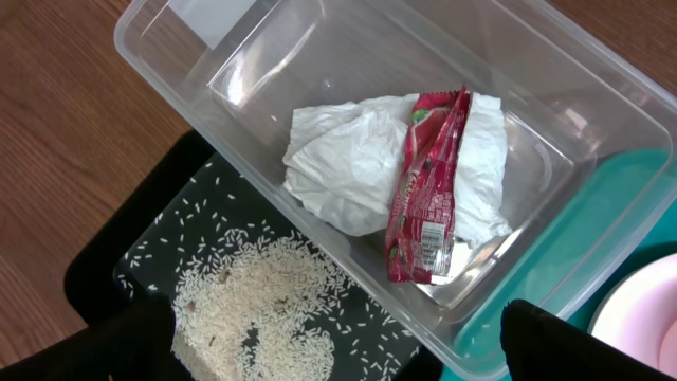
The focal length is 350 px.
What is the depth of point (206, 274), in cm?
30.5
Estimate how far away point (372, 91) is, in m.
0.30
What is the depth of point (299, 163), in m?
0.23
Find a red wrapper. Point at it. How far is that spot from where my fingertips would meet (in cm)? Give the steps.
Where the fingertips would meet: at (335, 312), depth ~ 9.5 cm
Red wrapper: at (419, 233), depth ~ 23.9 cm
Forward = object depth - fingertip depth = 23.9 - 9.5 = 14.4 cm
Right of the fingertips ~ 5.7 cm
Down from the fingertips ~ -0.4 cm
Total distance = sqrt(forward**2 + right**2 + down**2) = sqrt(14.4**2 + 5.7**2 + (-0.4)**2) = 15.5 cm
